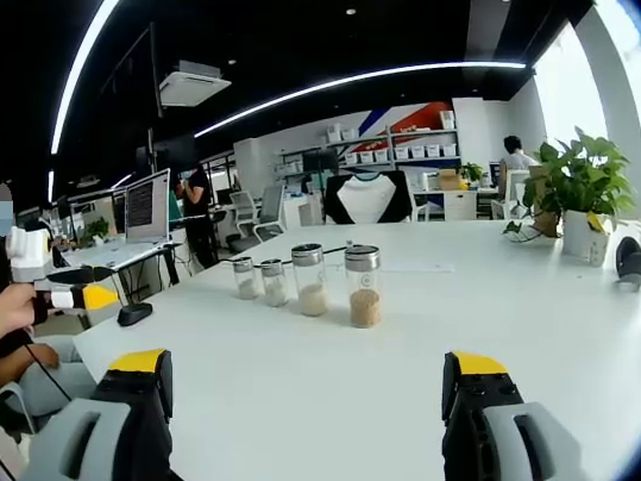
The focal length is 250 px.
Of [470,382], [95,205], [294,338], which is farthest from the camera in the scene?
[95,205]

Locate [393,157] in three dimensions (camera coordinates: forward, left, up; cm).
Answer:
(460.8, -143.7, 162.0)

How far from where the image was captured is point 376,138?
4.744 meters

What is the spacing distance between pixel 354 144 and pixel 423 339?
5.222 m

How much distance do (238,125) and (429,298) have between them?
5847mm

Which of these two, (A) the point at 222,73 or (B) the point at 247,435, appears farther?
(A) the point at 222,73

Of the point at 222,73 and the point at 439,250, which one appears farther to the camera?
the point at 222,73

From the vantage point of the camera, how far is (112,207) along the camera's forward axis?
5.106 metres

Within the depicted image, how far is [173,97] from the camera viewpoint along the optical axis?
8.151ft

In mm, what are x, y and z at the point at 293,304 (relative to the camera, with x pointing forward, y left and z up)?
(490, 54, -128)

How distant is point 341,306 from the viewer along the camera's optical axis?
457 millimetres

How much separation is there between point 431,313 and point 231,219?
390.4cm

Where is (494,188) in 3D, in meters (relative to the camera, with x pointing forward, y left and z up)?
(2.386, -2.045, 0.604)

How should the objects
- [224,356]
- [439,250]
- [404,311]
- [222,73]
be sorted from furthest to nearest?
1. [222,73]
2. [439,250]
3. [404,311]
4. [224,356]

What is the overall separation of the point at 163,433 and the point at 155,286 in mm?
2437

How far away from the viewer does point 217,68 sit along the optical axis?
243.6 centimetres

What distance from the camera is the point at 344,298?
487mm

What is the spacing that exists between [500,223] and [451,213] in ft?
5.682

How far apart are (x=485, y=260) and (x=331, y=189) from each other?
3.127 ft

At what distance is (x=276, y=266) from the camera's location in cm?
47.2

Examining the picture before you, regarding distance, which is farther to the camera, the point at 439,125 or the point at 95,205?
the point at 95,205

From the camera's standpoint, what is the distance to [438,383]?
232mm

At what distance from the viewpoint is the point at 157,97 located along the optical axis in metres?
0.492
